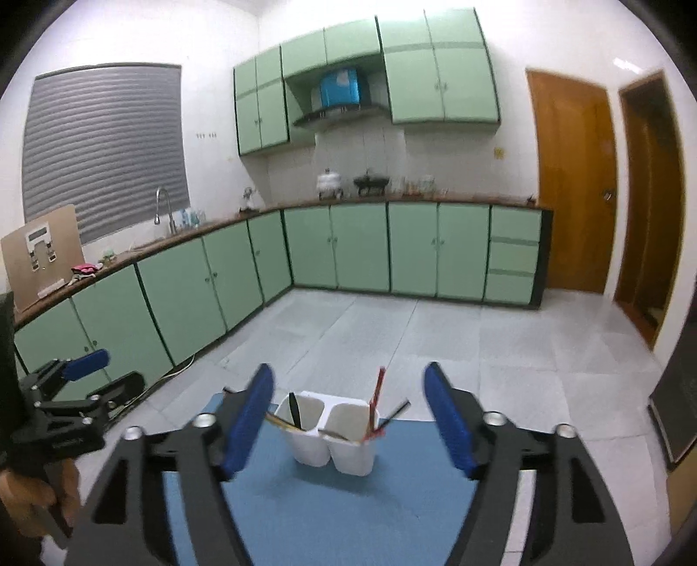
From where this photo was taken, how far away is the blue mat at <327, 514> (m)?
0.31
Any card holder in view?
No
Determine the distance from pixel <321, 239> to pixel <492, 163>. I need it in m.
1.62
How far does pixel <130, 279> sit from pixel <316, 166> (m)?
2.03
